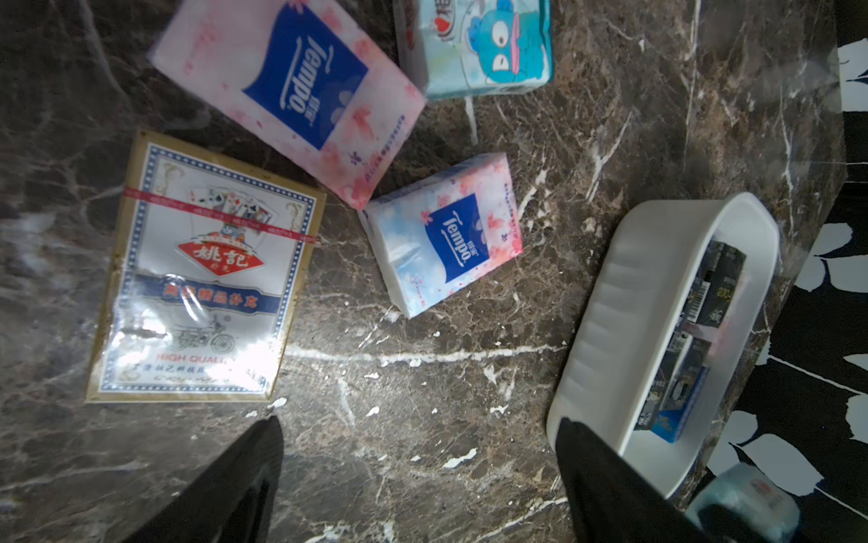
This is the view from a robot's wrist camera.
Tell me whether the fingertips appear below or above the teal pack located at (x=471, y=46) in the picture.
below

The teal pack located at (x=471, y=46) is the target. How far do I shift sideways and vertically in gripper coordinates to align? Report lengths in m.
0.019 m right, 0.106 m up

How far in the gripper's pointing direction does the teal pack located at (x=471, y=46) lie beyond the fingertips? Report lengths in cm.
roughly 8.8 cm

